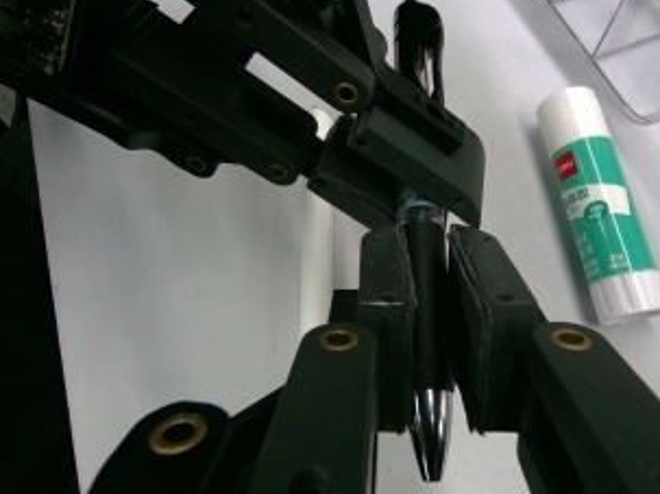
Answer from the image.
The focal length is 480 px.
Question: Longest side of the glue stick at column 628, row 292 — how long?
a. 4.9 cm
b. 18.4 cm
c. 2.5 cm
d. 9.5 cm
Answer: d

